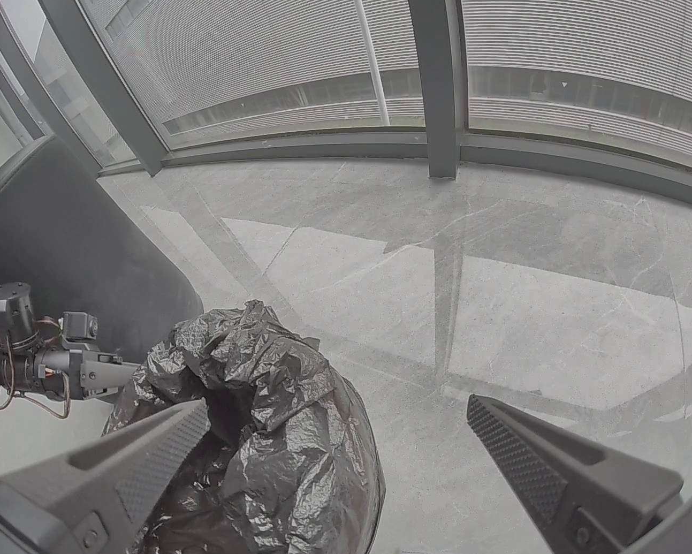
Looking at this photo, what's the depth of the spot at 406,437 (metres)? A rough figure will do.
0.34
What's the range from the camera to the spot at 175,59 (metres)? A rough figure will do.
0.74
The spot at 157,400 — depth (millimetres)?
193
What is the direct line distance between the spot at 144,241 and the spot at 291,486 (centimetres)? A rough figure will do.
48
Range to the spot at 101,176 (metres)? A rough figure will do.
1.89
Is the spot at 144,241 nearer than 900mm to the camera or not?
yes
